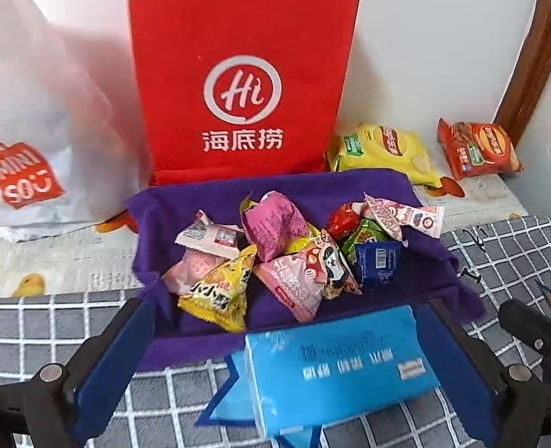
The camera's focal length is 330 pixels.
distance from camera to the spot at 367,310: 29.5 cm.
more distant: the red paper bag at pixel 242,76 or the yellow chip bag at pixel 380,150: The yellow chip bag.
the purple towel at pixel 399,185 z-depth: 43.7 cm.
